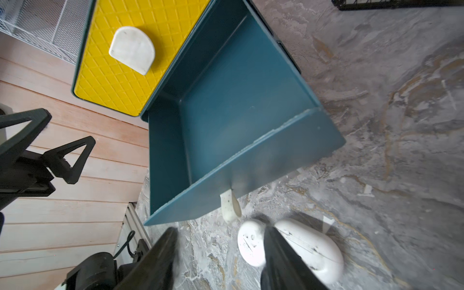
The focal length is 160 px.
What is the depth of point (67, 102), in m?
0.488
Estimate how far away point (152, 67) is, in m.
0.179
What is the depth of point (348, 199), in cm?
16.1
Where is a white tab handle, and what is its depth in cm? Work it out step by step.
Location: (230, 206)
Edge pixels: (221, 208), (238, 202)
Size in pixels = sqrt((238 - 221)^2 + (208 - 202)^2) = 18 px
Actual size ≈ 1.5 cm
Depth = focal length * actual size / size in pixels = 160 * 1.5 / 18 = 13.3 cm
